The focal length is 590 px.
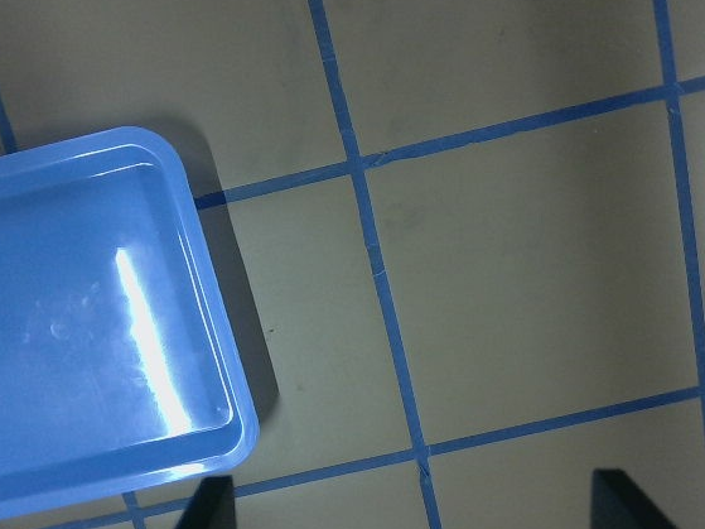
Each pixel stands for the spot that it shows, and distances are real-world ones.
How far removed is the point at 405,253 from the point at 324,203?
0.072 metres

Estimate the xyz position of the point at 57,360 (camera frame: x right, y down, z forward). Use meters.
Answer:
(-0.235, 0.076, 0.471)

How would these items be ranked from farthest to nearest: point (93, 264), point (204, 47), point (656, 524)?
point (93, 264)
point (204, 47)
point (656, 524)

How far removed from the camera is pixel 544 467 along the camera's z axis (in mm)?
485

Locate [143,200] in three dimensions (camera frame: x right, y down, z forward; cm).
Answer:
(-15.7, -4.8, 44.6)

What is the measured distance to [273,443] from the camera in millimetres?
483

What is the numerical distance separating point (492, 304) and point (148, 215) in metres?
0.273

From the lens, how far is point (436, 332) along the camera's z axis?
463mm

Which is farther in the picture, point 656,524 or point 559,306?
point 559,306

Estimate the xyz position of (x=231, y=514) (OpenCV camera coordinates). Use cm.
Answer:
(-2.9, 6.1, 14.2)

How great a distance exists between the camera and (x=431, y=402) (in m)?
0.475

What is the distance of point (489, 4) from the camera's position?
0.417 m

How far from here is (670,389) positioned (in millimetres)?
471

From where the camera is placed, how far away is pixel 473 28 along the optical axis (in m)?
0.420

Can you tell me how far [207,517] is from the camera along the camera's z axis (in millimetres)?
124

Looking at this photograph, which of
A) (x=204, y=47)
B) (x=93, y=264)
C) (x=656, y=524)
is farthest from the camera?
(x=93, y=264)

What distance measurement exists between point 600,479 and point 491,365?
33.6 centimetres

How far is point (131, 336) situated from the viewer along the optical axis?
0.466 m

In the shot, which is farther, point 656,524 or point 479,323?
point 479,323

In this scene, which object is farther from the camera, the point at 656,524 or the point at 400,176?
the point at 400,176

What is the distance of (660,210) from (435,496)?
0.961ft

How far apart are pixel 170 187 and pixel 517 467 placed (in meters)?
0.354

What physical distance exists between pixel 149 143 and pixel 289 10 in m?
0.136
